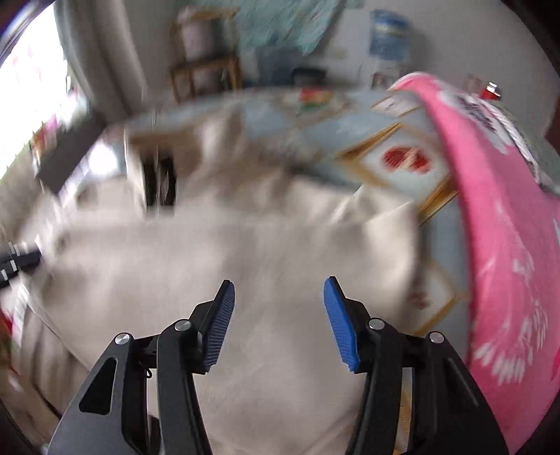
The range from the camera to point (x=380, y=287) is 5.4 in.
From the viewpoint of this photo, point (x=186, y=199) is 8.1 in away.
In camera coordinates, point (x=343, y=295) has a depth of 3.8 in.
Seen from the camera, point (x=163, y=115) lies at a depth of 13.8 in.
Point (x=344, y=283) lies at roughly 5.8 in from the camera.
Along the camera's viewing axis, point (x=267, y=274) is 6.0 in out.
